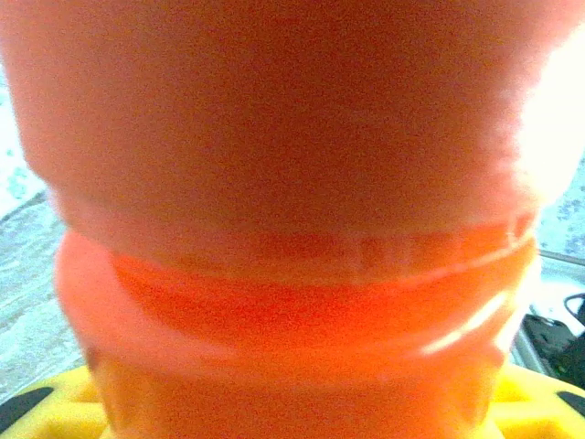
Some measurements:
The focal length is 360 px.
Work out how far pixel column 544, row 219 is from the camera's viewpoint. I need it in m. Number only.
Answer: 0.687
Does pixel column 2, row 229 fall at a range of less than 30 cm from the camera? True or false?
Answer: false
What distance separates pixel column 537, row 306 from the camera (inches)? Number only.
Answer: 22.5
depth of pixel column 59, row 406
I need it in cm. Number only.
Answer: 5.9
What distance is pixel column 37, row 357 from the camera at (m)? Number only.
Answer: 0.341
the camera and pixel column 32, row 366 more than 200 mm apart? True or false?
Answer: true
